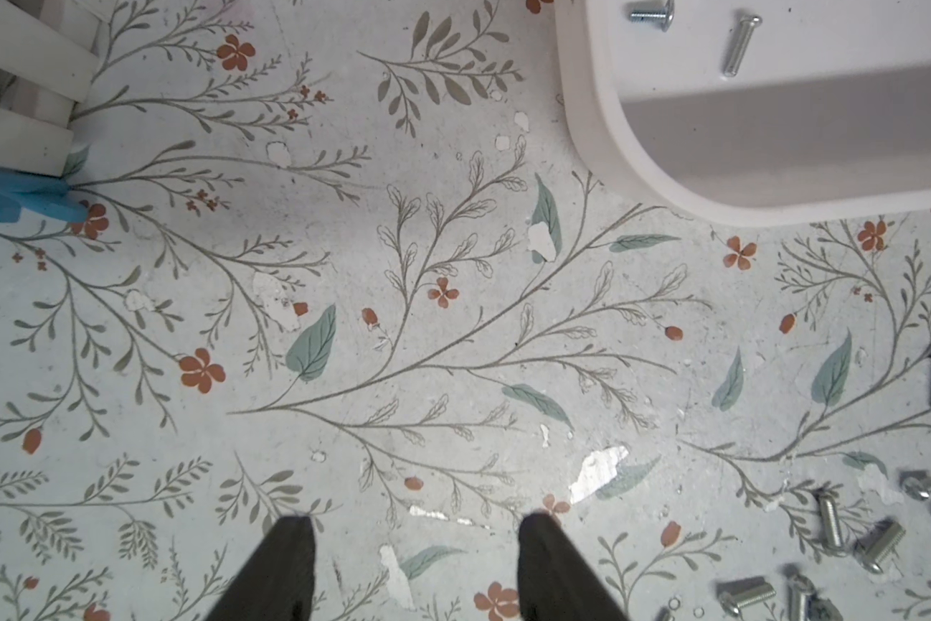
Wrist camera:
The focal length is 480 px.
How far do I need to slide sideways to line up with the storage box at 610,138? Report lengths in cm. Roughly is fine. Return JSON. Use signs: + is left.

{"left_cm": -5}

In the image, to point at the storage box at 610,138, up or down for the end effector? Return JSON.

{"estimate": "up"}

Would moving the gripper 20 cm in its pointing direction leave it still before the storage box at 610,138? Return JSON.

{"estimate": false}

